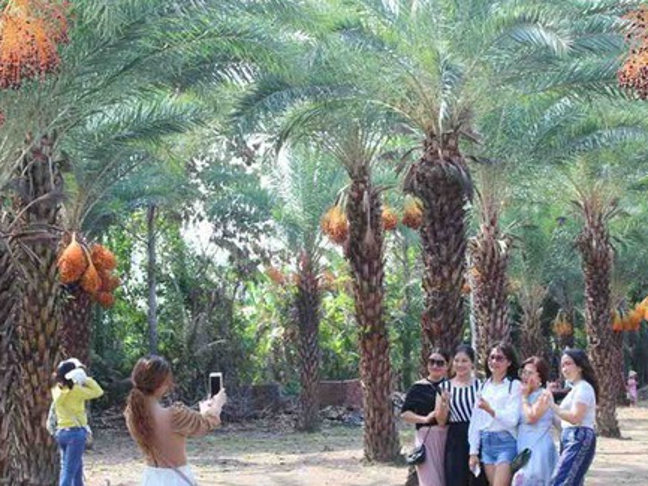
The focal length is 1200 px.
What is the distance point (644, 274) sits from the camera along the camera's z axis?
38.8 m

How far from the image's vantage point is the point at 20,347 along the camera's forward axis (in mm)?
13722

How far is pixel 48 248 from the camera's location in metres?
14.0

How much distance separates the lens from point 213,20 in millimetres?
13858

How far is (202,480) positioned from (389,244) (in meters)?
21.1

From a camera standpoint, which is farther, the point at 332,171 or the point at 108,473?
the point at 332,171

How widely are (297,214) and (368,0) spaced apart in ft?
41.9

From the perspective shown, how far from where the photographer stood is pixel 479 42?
14.8 metres

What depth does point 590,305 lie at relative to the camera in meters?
25.4

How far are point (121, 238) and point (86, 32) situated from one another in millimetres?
20446

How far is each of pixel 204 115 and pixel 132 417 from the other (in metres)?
12.3

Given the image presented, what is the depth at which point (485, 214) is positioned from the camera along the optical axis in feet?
72.8

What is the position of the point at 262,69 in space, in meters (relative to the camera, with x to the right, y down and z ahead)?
(-0.80, -2.26, 15.77)

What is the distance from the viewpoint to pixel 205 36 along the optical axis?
545 inches

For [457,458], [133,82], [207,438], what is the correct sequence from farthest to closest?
[207,438]
[133,82]
[457,458]

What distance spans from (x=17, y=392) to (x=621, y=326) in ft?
86.0

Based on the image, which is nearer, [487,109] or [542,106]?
[487,109]

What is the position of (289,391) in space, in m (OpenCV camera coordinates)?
(-0.97, 4.19, 33.82)

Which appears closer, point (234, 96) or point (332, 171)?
point (234, 96)

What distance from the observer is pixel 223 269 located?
33044 mm

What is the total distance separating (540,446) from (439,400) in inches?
36.4

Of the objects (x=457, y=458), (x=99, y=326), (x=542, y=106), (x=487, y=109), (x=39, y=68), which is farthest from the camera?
(x=99, y=326)

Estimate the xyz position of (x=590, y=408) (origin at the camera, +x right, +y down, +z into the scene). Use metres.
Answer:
(1.94, 1.21, 8.78)
